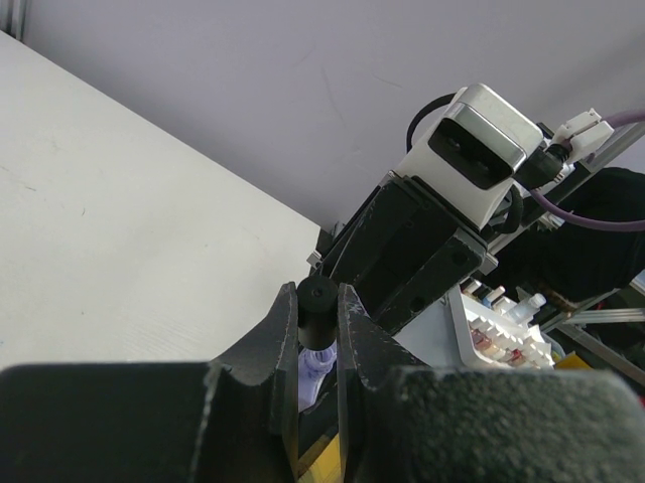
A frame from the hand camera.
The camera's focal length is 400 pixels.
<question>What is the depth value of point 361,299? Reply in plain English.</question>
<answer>The camera is separated from point 361,299 by 23.6 centimeters.</answer>
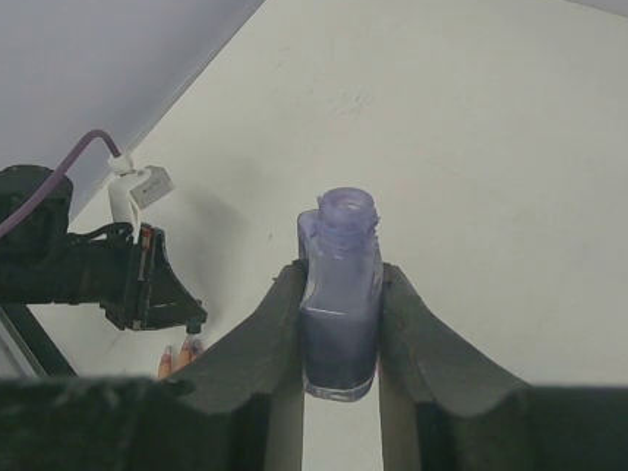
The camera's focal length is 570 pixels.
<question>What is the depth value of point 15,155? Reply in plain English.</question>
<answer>The camera is separated from point 15,155 by 81.2 centimeters.</answer>
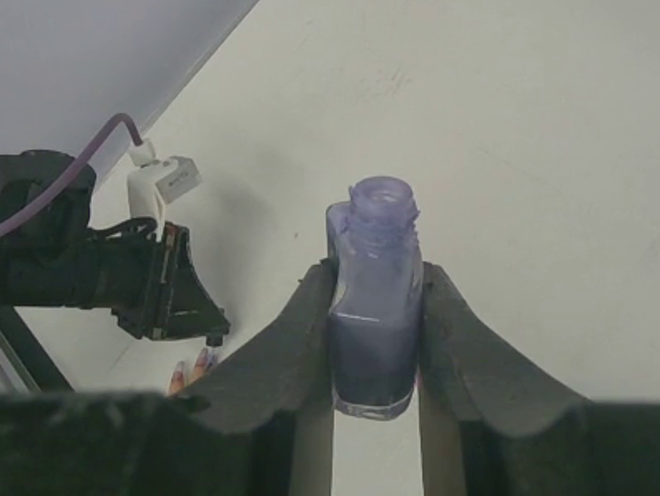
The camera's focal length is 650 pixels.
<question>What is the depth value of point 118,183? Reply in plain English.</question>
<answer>The camera is separated from point 118,183 by 82.9 centimeters.</answer>
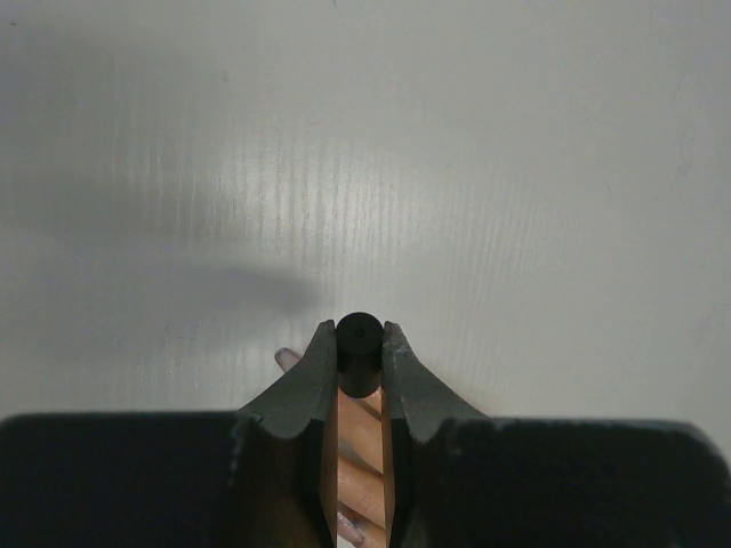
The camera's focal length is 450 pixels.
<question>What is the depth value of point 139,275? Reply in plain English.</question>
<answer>The camera is separated from point 139,275 by 15.5 centimeters.</answer>
